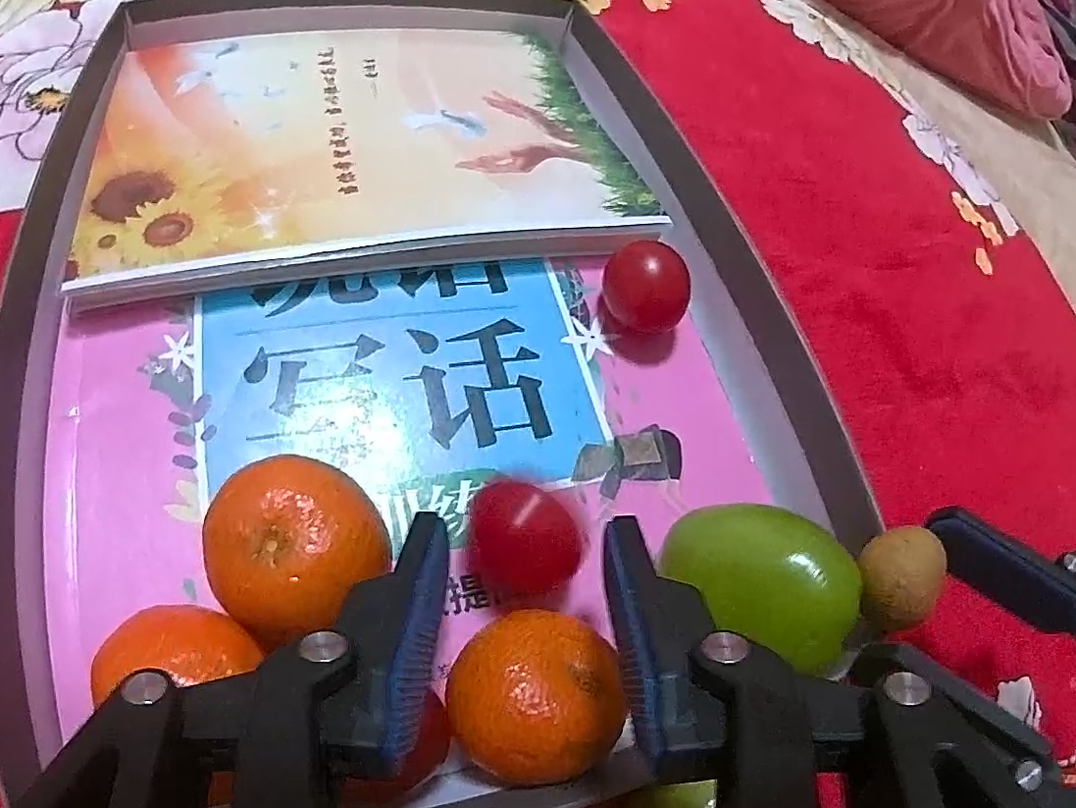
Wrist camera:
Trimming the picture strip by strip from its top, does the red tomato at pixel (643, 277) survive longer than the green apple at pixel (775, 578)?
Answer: no
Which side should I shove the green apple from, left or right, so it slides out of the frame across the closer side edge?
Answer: left
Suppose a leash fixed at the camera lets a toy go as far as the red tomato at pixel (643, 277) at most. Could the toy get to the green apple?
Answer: yes
